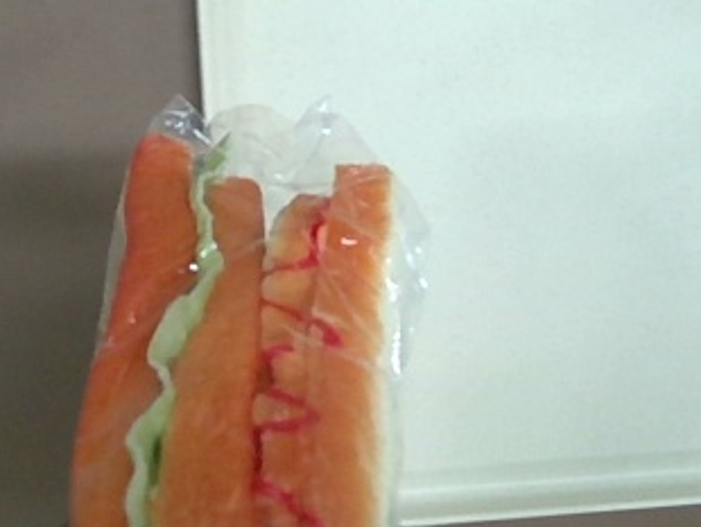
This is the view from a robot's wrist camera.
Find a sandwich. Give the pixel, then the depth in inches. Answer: (240, 444), 4.3 inches
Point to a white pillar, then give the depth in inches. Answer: I can't answer that: there isn't a white pillar in the photo.
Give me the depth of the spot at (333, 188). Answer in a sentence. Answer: The spot at (333, 188) lies at roughly 5.9 inches from the camera.
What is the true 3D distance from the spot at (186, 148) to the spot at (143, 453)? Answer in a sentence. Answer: The actual distance between the spot at (186, 148) and the spot at (143, 453) is close to 3.0 inches.
